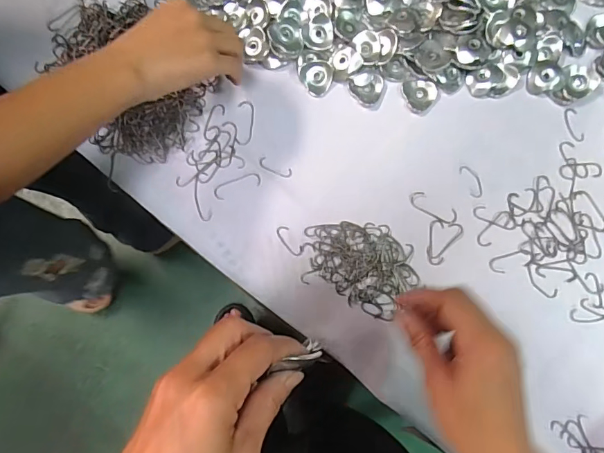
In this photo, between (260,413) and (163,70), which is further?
(163,70)

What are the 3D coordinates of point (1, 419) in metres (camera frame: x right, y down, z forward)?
(-0.889, 0.570, 1.300)

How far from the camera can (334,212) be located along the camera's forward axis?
441 millimetres

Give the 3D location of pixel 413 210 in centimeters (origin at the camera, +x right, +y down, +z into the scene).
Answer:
(11.2, -1.6, 44.2)

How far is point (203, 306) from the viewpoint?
1289 mm

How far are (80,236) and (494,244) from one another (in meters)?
0.600

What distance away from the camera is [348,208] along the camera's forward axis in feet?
1.451

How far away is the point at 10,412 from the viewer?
4.289 ft

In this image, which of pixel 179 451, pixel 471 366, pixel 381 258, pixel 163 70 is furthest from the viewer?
pixel 381 258

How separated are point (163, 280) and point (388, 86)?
0.971m

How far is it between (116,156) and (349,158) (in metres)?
0.238

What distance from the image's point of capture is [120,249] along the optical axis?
1.141 meters

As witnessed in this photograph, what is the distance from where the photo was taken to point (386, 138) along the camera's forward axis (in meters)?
0.456

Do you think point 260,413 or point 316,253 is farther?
point 316,253

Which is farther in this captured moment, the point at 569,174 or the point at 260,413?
the point at 569,174

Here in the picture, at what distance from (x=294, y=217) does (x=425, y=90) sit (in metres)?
0.190

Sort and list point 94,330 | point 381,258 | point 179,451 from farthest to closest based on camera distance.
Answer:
point 94,330 > point 381,258 > point 179,451

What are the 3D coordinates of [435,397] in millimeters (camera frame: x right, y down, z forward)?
(86, 110, 282)

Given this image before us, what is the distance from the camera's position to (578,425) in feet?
1.337

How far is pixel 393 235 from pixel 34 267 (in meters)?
0.480

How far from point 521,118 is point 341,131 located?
0.184m

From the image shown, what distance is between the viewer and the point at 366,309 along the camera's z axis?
16.61 inches

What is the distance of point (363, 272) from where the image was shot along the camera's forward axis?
0.428 metres
